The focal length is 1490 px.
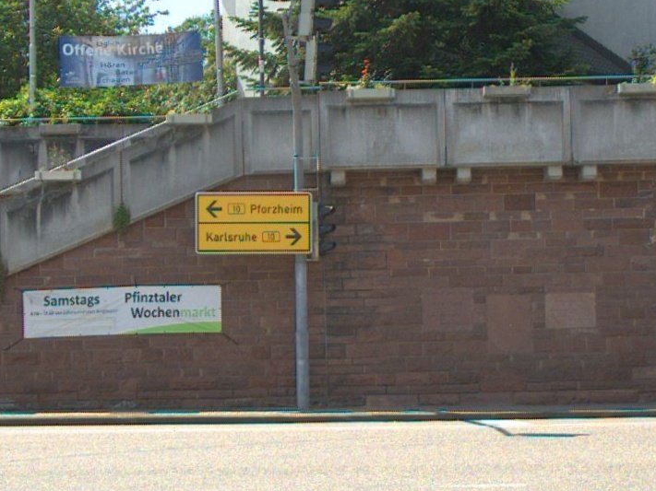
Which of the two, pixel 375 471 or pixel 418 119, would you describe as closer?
pixel 375 471

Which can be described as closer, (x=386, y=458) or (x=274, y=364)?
(x=386, y=458)

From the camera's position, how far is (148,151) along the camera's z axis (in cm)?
2655

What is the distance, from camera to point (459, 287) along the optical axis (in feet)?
86.7

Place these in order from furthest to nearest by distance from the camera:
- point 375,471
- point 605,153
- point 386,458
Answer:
1. point 605,153
2. point 386,458
3. point 375,471

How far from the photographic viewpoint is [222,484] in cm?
1281

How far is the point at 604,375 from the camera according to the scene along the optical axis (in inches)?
1035

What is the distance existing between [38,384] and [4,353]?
31.3 inches

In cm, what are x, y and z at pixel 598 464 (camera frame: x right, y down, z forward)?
(256, 198, 1400)

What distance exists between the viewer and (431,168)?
2606 cm

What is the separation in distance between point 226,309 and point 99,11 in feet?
76.0

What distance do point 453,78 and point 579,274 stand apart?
6.39 meters

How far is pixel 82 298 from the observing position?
26.5 meters

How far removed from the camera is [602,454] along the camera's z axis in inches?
586

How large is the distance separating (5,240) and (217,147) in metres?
4.08

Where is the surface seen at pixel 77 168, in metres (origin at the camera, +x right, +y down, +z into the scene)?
(-4.87, -1.43, 29.21)

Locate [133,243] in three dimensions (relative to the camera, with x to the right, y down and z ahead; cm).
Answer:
(-344, -3, 2651)

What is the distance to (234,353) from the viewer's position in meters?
26.3

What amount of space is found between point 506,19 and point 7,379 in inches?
502

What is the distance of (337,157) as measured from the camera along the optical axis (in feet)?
85.0

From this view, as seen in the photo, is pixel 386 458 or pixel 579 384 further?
pixel 579 384

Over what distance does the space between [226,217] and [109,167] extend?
238cm

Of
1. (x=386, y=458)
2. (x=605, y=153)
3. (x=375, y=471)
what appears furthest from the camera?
(x=605, y=153)
